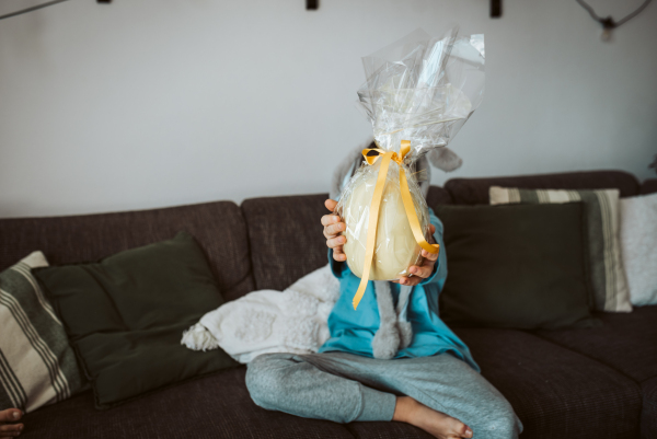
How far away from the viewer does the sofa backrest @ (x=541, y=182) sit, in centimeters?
184.6 cm
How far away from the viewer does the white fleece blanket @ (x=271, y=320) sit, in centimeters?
137.1 cm
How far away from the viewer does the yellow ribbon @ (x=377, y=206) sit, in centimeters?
93.0 cm
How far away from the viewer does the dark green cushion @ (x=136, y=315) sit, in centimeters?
130.0 cm
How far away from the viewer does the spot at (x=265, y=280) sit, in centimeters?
150.6 cm
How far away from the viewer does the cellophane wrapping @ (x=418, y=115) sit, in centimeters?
97.9 cm
